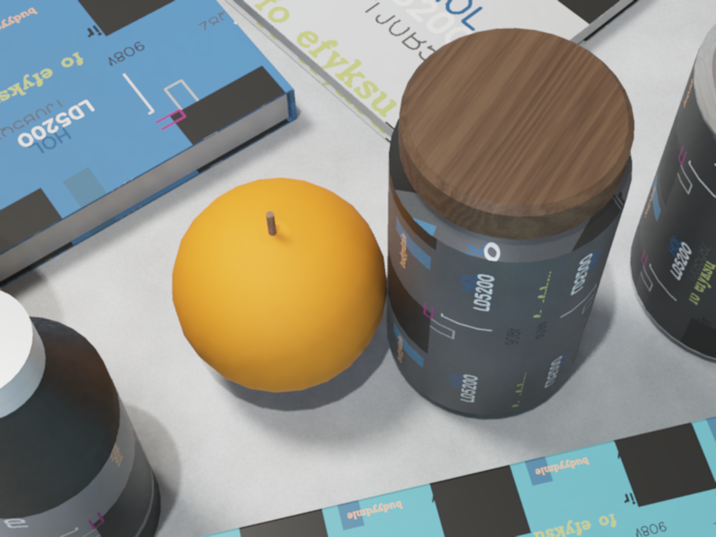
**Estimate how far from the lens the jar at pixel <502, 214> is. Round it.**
Looks like 30 centimetres.

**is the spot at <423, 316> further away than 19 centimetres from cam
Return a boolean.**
True

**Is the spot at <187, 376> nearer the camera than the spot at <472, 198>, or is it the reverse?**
The spot at <472, 198> sits closer.

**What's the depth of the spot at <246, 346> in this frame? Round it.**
The depth is 37 centimetres.

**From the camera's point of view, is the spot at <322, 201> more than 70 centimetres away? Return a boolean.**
False

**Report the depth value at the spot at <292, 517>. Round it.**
The spot at <292, 517> sits about 33 centimetres away.

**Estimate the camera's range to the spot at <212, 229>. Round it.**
That's 38 centimetres.

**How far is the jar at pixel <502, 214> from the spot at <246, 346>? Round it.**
Somewhere around 10 centimetres.

